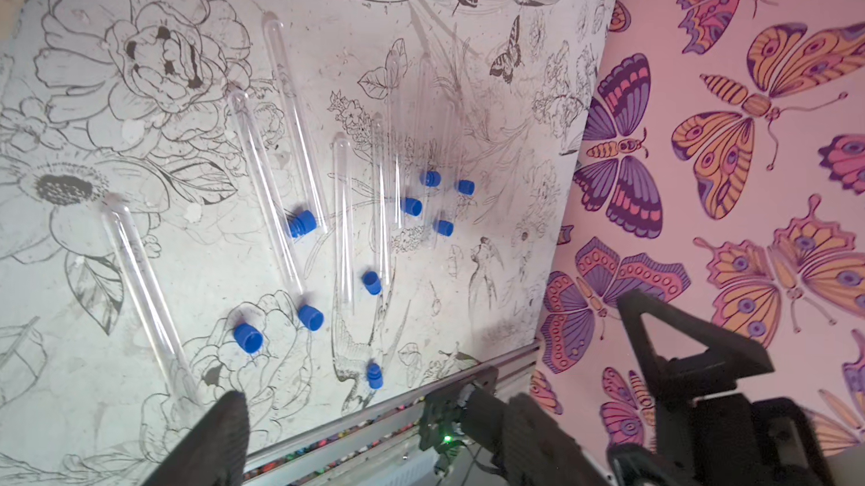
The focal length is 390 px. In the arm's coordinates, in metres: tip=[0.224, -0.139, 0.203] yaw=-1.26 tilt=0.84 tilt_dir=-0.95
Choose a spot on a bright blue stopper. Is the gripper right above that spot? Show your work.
Bright blue stopper: at (245, 335)
Spot straight below the gripper: (136, 230)
Error right in the picture ≈ 0.053 m
Error up in the picture ≈ -0.082 m
Picture right, in the arm's axes = (cos(yaw), sin(yaw)) = (cos(-1.26), sin(-1.26)) = (0.306, -0.952)
Picture up, in the arm's axes = (-sin(yaw), cos(yaw)) = (0.952, 0.306)
Move = error right * picture right + error up * picture up = 0.053 * (0.306, -0.952) + (-0.082) * (0.952, 0.306) = (-0.062, -0.076) m
Goal = tip + move = (0.224, -0.139) + (-0.062, -0.076) = (0.162, -0.215) m
Length of the move = sqrt((-0.062)^2 + (-0.076)^2) = 0.098 m
Lined up (within 0.02 m)? 0.098 >= 0.02, so no
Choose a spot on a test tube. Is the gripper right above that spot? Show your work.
Test tube: at (272, 26)
Spot straight below the gripper: (136, 230)
Error right in the picture ≈ 0.094 m
Error up in the picture ≈ 0.112 m
Picture right, in the arm's axes = (cos(yaw), sin(yaw)) = (cos(-1.26), sin(-1.26)) = (0.306, -0.952)
Picture up, in the arm's axes = (-sin(yaw), cos(yaw)) = (0.952, 0.306)
Move = error right * picture right + error up * picture up = 0.094 * (0.306, -0.952) + 0.112 * (0.952, 0.306) = (0.135, -0.055) m
Goal = tip + move = (0.224, -0.139) + (0.135, -0.055) = (0.359, -0.194) m
Length of the move = sqrt(0.135^2 + (-0.055)^2) = 0.146 m
Lined up (within 0.02 m)? 0.146 >= 0.02, so no
